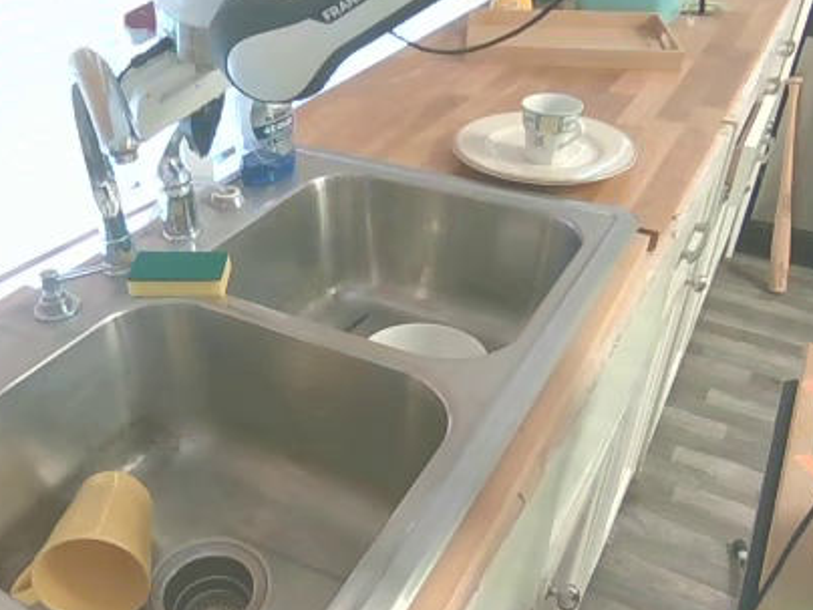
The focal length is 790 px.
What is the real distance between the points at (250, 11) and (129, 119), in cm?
21.6
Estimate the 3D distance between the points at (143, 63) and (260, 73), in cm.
16.1
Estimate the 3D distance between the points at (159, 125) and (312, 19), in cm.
25.7
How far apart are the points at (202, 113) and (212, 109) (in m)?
0.015
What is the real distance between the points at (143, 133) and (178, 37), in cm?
10.2
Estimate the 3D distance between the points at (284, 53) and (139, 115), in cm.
20.8
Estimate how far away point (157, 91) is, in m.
0.734
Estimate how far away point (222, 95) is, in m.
0.834
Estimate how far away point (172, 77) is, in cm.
73.4
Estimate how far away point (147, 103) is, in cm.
73.5
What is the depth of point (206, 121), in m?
0.847
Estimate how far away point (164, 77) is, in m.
0.727
